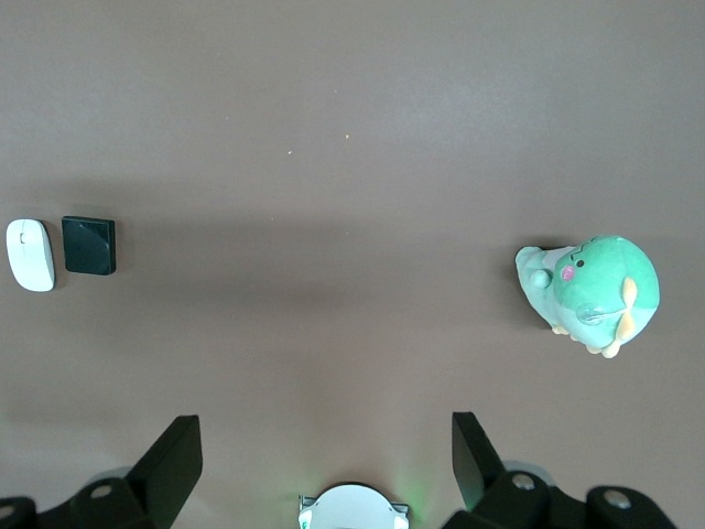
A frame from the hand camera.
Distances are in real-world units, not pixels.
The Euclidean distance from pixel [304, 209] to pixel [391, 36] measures 255mm.
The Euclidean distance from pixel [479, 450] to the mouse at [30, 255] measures 743mm.
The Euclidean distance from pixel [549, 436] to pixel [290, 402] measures 418mm.
